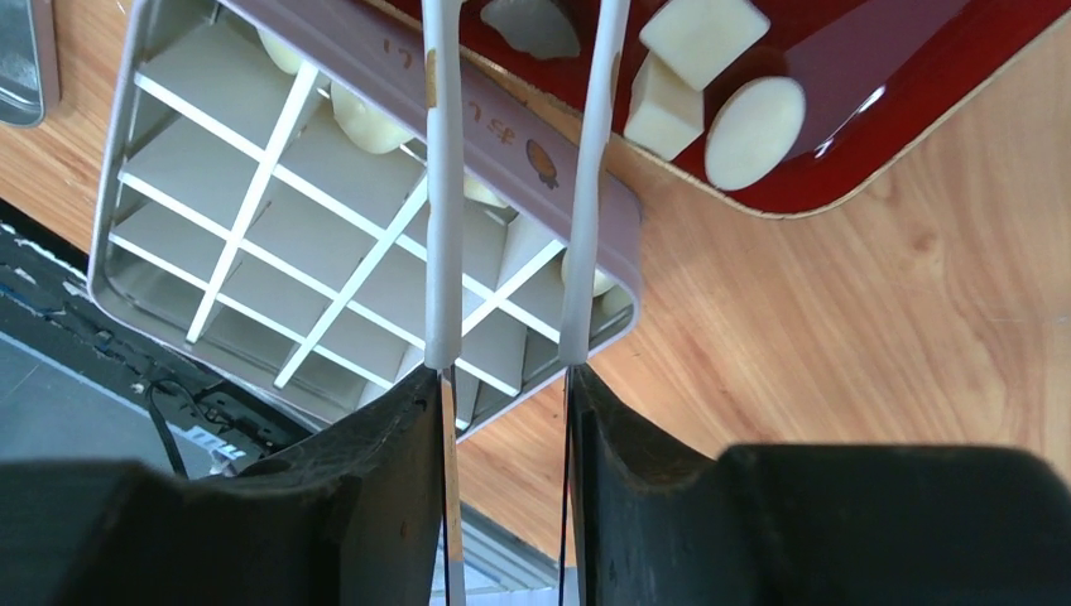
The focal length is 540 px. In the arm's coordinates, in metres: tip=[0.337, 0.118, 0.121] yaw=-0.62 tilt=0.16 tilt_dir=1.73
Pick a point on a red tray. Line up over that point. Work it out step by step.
Red tray: at (887, 59)
Going straight down, the gripper lands at: (530, 247)
Error right in the image: about 0.114 m
Error up in the image: about 0.048 m
Image right, in the arm's axes = (cos(yaw), sin(yaw)) = (cos(-0.62), sin(-0.62)) = (0.814, -0.581)
Image up, in the arm's axes = (-sin(yaw), cos(yaw)) = (0.581, 0.814)
Move = error right * image right + error up * image up = 0.114 * (0.814, -0.581) + 0.048 * (0.581, 0.814) = (0.121, -0.027) m
Goal = tip + move = (0.337, 0.118) + (0.121, -0.027) = (0.458, 0.091) m
Distance to move = sqrt(0.121^2 + (-0.027)^2) = 0.124 m
Already lined up (within 0.02 m)? 0.124 >= 0.02, so no
